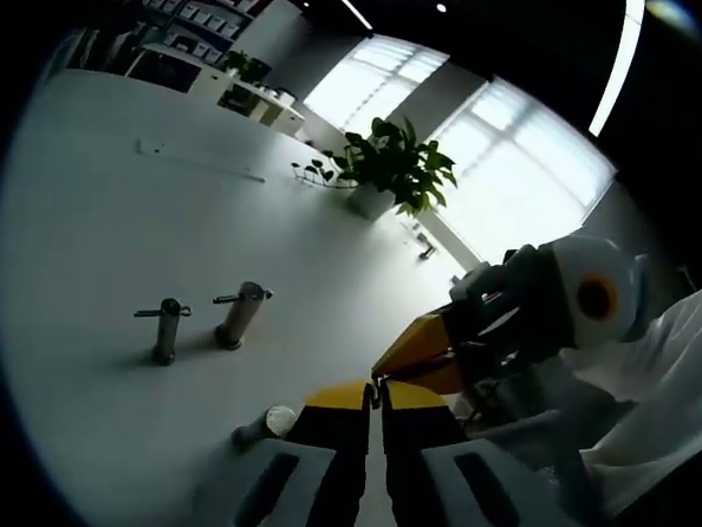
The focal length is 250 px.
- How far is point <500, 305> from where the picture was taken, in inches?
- ~5.1 inches
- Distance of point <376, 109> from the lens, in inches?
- ~113.3 inches
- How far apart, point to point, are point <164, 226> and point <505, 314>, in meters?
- ~0.335 meters
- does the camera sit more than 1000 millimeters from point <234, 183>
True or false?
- false
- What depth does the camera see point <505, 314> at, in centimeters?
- ~13.6 centimeters
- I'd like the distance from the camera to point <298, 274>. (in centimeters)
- ~34.7 centimeters
